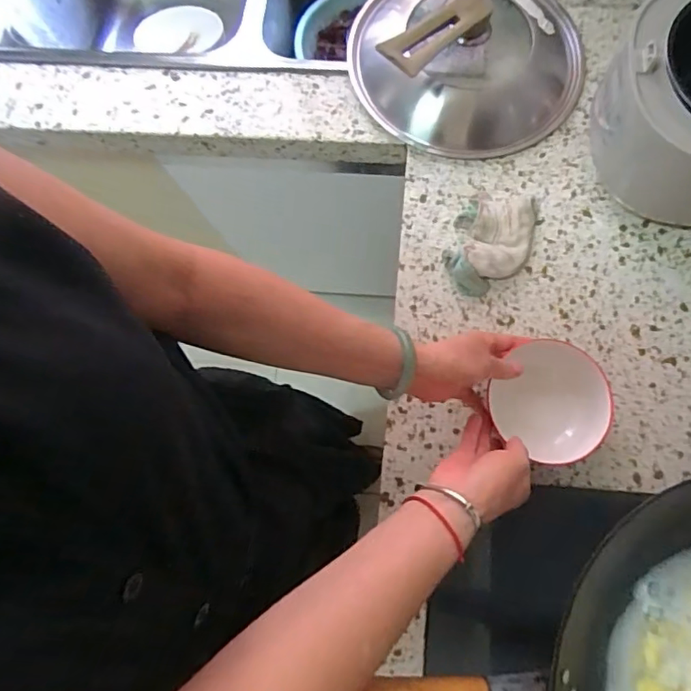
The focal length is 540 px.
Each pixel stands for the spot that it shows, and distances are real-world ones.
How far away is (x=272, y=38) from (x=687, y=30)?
68.0cm

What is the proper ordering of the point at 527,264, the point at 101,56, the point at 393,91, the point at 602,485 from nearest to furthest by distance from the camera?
the point at 602,485, the point at 527,264, the point at 393,91, the point at 101,56

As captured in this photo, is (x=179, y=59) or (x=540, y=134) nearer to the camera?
(x=540, y=134)

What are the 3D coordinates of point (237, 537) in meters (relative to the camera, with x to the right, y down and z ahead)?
(-0.071, 0.131, 0.409)

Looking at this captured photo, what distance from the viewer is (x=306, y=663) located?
0.309 metres

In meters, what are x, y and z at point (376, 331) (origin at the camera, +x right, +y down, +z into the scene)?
(0.031, -0.015, 0.478)

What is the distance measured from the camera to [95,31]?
101.8cm

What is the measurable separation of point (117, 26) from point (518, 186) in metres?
0.871

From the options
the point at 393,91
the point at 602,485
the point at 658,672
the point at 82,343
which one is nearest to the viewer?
the point at 82,343

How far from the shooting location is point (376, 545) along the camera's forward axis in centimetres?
37.8

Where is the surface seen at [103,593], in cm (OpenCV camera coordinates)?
(-10.4, 10.7, 27.0)

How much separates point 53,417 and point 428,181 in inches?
21.46

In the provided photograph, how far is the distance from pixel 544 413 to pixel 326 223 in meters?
0.455

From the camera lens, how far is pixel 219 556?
0.379 m

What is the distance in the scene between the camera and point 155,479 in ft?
0.981

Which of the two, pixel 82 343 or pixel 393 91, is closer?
pixel 82 343

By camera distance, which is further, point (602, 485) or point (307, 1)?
point (307, 1)

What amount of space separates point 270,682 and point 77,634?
10.1cm

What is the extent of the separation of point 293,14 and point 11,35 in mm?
441

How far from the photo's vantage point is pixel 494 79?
70.2cm

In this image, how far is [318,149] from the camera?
2.396 ft

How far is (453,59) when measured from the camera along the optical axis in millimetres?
673

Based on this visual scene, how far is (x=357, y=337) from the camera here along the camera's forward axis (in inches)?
18.61
